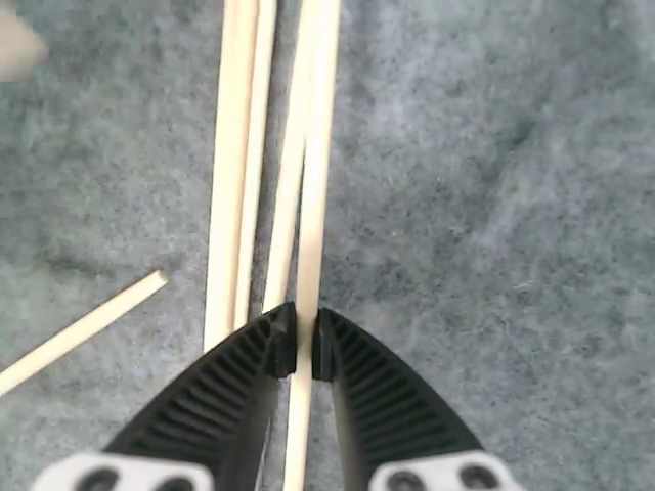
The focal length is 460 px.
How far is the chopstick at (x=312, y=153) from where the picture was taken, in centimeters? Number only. 12.0
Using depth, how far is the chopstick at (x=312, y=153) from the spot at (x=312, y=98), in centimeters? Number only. 1.4
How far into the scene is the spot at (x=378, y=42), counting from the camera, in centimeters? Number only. 12.2
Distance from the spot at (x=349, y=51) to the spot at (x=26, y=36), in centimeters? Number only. 8.9
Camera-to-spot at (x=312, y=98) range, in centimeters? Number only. 12.0
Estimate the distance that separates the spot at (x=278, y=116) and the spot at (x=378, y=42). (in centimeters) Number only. 3.3
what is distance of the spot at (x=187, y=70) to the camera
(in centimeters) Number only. 12.5
